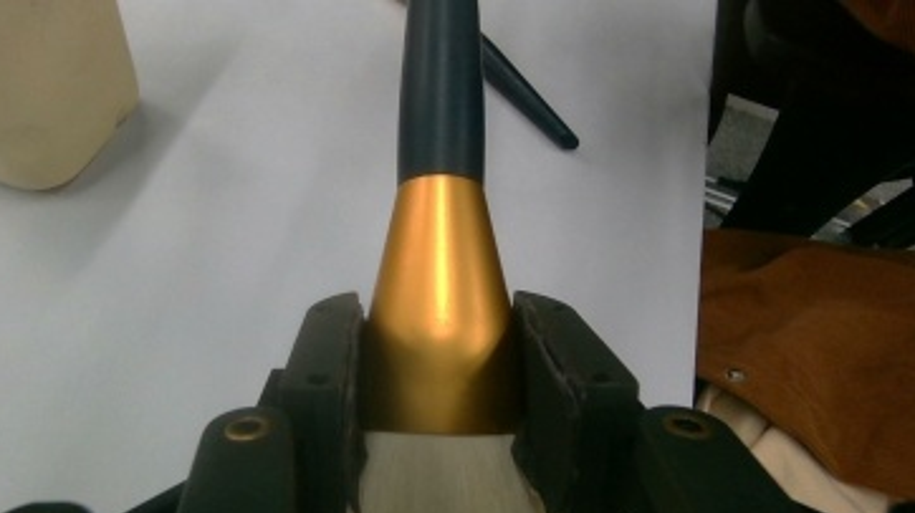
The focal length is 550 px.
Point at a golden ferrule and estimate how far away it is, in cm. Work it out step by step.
Pixel: (438, 387)
Edge pixels: (439, 175), (439, 433)
Size in pixels = 433 - 175 = 258 px
Actual size: about 4.0 cm
Distance from the camera = focal length * actual size / size in pixels = 550 * 4.0 / 258 = 8.5 cm
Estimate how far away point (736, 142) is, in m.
1.269
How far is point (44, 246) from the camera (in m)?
0.231
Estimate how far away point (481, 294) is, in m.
0.082
